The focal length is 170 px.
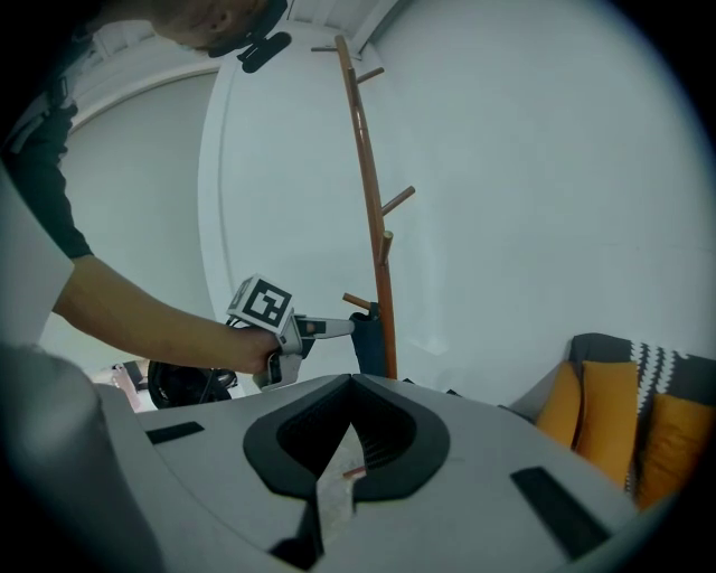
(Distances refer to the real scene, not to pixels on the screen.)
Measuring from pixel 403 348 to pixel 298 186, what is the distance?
3.564 ft

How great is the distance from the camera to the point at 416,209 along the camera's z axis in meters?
0.811

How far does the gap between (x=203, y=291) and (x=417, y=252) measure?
3.738 ft

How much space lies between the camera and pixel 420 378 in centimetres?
102.6

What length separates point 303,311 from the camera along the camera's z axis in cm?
73.1

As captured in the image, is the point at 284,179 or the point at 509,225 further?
the point at 284,179

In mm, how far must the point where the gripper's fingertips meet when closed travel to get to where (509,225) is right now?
725

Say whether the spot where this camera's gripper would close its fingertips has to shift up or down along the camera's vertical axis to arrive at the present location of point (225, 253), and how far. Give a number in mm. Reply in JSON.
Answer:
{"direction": "up", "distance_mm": 197}

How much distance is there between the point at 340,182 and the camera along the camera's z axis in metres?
0.719

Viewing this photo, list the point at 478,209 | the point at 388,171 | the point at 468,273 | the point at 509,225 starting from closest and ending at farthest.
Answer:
the point at 509,225, the point at 478,209, the point at 468,273, the point at 388,171

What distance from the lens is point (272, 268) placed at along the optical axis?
0.656 metres

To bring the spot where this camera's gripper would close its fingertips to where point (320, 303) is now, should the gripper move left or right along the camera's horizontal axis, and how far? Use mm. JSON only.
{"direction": "left", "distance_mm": 158}

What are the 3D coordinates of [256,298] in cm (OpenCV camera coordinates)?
(-14.1, 1.2, 21.8)

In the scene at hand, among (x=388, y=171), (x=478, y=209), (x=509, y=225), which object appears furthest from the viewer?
(x=388, y=171)

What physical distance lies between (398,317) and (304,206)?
2.497ft

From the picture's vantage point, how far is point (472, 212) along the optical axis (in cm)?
58.0

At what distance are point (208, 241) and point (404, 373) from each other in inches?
52.74

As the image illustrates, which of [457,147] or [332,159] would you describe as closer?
[457,147]

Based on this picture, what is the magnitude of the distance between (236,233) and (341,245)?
453 mm

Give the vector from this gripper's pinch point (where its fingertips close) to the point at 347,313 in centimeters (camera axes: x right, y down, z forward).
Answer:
(-3.9, 6.5, 71.3)

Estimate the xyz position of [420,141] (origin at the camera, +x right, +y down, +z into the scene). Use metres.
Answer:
(0.319, -0.747, 0.664)

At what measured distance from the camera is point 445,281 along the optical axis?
773mm

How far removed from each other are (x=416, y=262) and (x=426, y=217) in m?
0.241

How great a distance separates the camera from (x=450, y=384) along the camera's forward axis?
0.841m

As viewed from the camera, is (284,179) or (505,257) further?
(284,179)

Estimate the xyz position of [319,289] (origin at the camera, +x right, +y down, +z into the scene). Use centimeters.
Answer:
(-16.8, -0.2, 74.9)

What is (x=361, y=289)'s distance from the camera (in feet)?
2.741
